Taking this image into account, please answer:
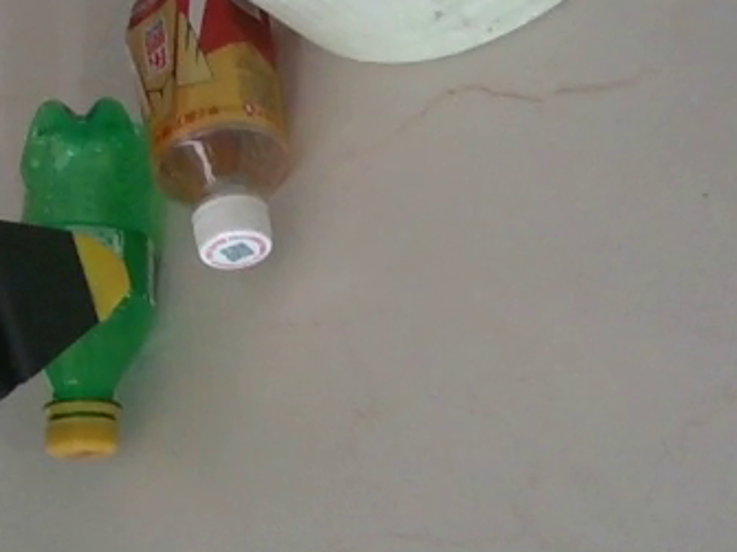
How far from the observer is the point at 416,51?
1.120 feet

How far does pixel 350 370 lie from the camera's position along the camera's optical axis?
327 millimetres

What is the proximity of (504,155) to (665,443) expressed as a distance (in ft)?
0.380

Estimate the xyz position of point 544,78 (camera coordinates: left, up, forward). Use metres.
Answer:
(-0.063, 0.072, 0.316)

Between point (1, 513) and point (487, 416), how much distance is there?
268mm

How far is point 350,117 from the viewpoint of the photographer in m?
0.364

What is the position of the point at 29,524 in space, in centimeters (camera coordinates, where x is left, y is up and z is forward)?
(16.2, -11.9, 40.6)

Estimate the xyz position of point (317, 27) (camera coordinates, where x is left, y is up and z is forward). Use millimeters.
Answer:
(20, 98, 337)

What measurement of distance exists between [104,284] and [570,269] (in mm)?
174

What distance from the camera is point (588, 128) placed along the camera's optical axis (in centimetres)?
30.0

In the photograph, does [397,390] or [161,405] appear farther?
[161,405]

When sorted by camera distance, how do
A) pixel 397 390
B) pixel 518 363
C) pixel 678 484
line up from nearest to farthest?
pixel 678 484
pixel 518 363
pixel 397 390

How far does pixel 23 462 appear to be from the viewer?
423mm

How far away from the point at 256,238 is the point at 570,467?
143 mm

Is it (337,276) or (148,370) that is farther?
(148,370)

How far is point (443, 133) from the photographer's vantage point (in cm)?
33.5

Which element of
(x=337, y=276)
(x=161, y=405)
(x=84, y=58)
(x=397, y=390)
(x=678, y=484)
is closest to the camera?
(x=678, y=484)

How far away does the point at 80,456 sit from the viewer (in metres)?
0.362

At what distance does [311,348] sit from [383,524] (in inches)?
2.96

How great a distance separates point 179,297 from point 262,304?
0.172 ft

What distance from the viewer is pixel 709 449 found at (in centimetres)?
25.1

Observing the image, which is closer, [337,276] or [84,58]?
[337,276]

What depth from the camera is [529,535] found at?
0.893 feet
